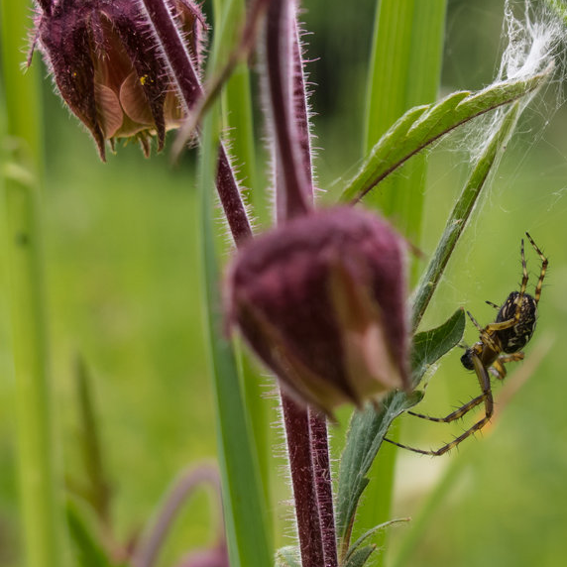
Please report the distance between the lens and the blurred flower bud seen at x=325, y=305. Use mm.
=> 91 mm.
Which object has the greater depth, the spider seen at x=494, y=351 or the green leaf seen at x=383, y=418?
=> The spider.
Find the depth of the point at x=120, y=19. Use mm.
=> 111 mm.
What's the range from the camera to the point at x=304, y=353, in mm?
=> 92 mm.
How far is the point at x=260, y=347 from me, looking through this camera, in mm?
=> 92 mm.
